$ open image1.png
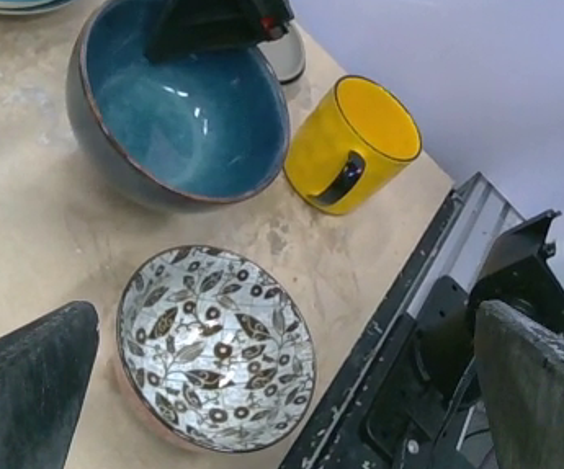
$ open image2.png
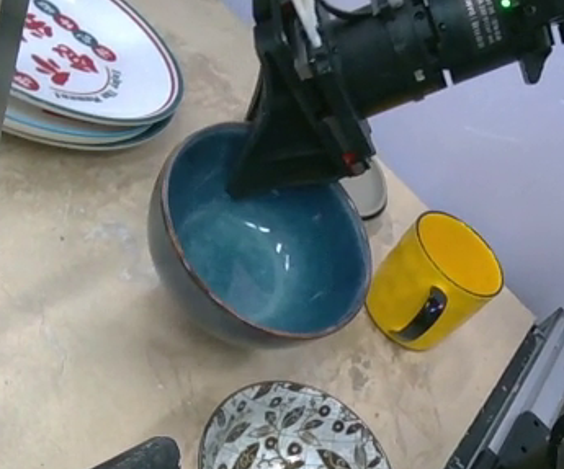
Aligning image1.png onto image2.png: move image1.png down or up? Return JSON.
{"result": "down"}
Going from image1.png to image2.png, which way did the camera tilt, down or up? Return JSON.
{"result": "up"}
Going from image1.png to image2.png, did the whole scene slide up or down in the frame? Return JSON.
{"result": "down"}
